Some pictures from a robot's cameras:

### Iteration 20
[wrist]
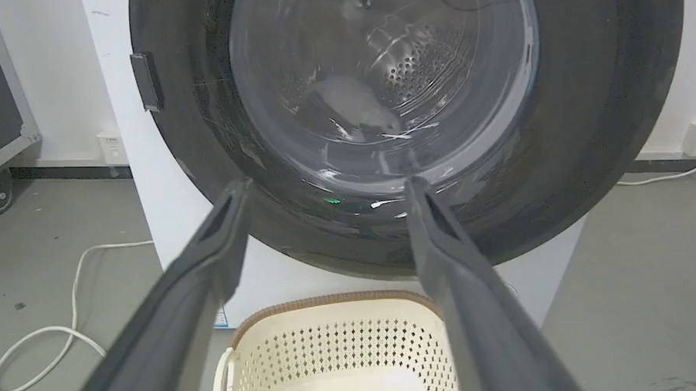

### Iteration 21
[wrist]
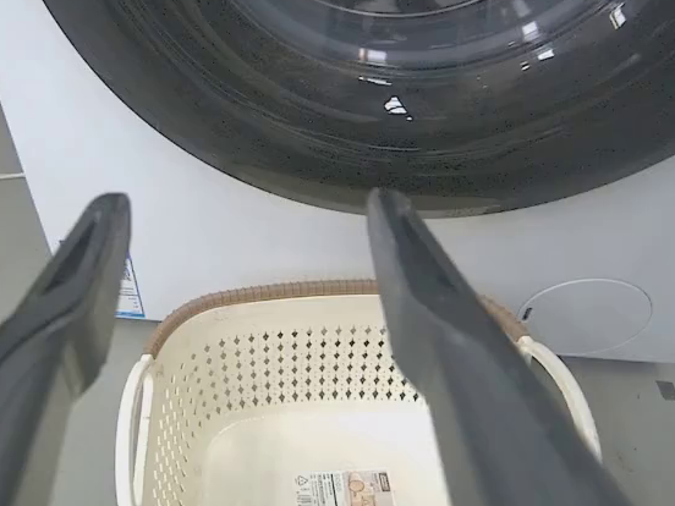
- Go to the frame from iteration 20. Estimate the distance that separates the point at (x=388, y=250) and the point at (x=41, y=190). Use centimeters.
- 117.0 centimetres

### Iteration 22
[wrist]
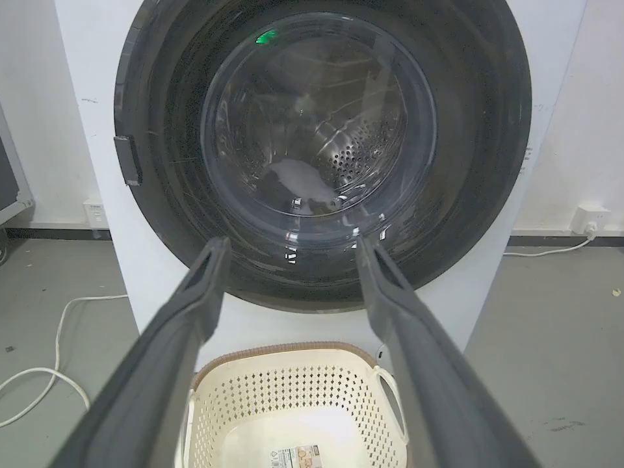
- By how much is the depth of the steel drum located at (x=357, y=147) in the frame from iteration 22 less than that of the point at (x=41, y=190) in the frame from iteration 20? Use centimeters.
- 63.9 centimetres
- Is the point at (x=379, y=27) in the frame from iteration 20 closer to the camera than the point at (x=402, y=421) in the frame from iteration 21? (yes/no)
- Yes
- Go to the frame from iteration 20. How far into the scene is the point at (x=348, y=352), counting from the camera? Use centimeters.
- 60.2 centimetres
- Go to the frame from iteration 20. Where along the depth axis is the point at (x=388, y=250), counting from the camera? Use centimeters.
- 47.8 centimetres
